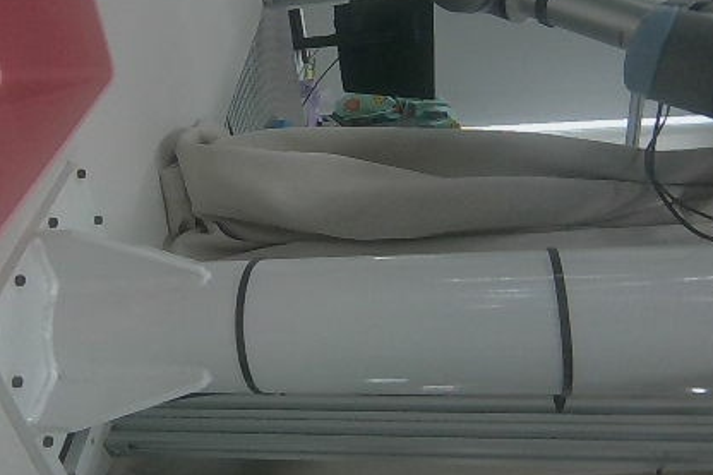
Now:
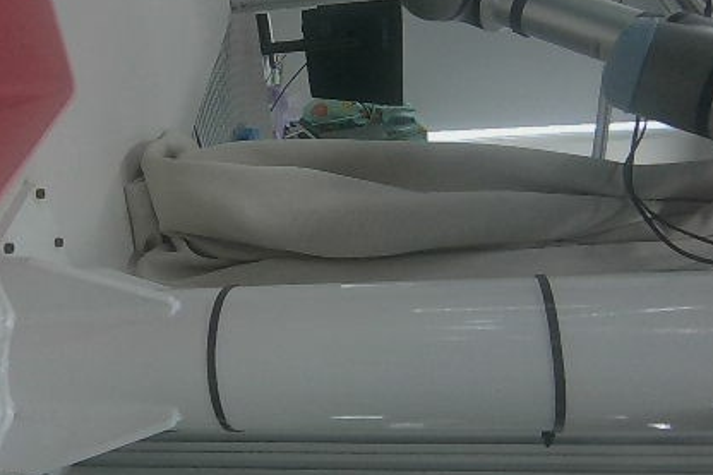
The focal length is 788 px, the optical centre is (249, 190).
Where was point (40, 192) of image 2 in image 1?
[81, 173]
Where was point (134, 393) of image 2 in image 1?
[168, 356]
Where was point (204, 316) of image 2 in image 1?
[233, 285]
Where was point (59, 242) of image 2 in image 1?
[98, 220]
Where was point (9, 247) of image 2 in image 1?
[53, 222]
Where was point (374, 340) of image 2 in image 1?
[392, 307]
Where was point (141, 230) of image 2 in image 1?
[175, 214]
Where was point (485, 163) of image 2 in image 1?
[508, 149]
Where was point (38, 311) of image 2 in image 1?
[80, 280]
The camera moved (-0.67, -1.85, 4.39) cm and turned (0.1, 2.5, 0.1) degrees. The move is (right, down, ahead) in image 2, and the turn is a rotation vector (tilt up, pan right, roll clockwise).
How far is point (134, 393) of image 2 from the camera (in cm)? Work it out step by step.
In image 1: (168, 356)
Lens distortion: small
With the camera's turn undone = (168, 356) rotated by (-0.1, -2.5, -0.1) degrees = (133, 359)
Shift in y = 359 - 393 = -34 px
Pixels from centre = 359 - 190 = 169 px
Depth = (focal length * move down - pixels from centre * move ahead) / shift = (788 * (-1.85) - 169 * 4.39) / (-34) = (-1457.8 - 741.91) / (-34) = -2199.71 / (-34) = 64.7 cm
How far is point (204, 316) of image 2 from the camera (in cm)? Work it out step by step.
In image 1: (233, 285)
Lens distortion: small
With the camera's turn undone = (233, 285) rotated by (-0.1, -2.5, -0.1) degrees = (199, 287)
Shift in y = 287 - 316 = -29 px
Pixels from centre = 287 - 190 = 97 px
Depth = (focal length * move down - pixels from centre * move ahead) / shift = (788 * (-1.85) - 97 * 4.39) / (-29) = (-1457.8 - 425.83) / (-29) = -1883.63 / (-29) = 65.0 cm
